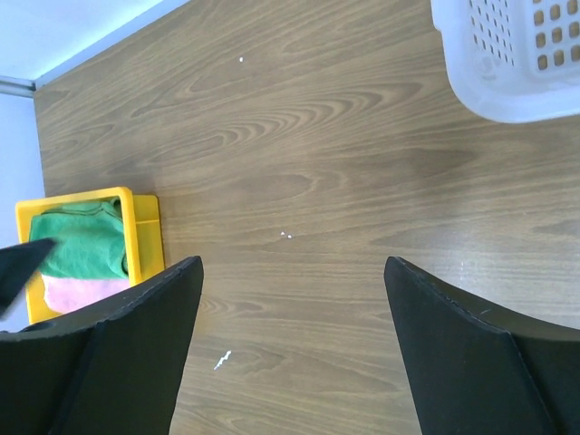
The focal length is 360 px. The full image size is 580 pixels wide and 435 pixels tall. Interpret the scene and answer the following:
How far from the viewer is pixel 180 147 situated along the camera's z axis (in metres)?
0.489

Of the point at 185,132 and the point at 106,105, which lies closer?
the point at 185,132

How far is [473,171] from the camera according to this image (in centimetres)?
29.5

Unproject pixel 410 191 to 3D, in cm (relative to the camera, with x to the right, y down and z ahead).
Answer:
(10.5, -1.5, 32.4)

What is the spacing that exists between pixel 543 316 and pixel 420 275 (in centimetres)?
23.2

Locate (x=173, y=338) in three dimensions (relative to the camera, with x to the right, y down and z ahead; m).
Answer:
(-0.041, 0.044, 0.116)

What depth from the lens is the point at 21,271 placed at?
0.337 m

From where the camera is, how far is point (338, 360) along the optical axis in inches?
14.75

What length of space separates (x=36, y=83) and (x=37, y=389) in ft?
2.842

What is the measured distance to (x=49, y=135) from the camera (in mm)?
700

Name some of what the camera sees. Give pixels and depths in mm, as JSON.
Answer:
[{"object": "yellow tray", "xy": [145, 227], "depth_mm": 490}, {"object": "basket", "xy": [517, 54], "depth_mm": 265}, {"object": "green towel", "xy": [82, 245], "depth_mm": 551}]

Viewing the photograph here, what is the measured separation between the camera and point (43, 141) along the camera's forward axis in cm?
71.5

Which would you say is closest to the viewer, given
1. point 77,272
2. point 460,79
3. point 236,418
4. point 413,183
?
point 460,79

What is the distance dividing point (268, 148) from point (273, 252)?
0.120m

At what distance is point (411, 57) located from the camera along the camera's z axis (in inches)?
12.46

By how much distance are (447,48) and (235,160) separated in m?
0.284

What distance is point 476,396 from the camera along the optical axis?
0.261ft

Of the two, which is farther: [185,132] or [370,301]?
[185,132]
